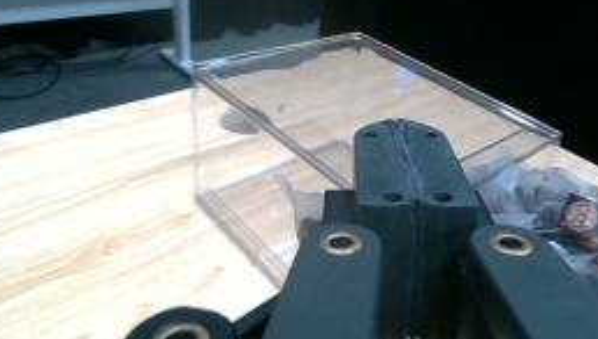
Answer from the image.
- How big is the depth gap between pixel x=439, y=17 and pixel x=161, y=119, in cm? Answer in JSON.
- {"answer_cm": 88.9}
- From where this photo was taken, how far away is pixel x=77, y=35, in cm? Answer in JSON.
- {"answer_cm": 200.1}
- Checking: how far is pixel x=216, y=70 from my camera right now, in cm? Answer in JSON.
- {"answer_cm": 33.7}
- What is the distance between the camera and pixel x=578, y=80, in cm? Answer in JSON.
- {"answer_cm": 104.6}
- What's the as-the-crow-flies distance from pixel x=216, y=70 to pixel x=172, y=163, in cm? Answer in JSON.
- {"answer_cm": 11.9}
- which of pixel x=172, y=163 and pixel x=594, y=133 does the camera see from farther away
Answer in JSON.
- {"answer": "pixel x=594, y=133"}
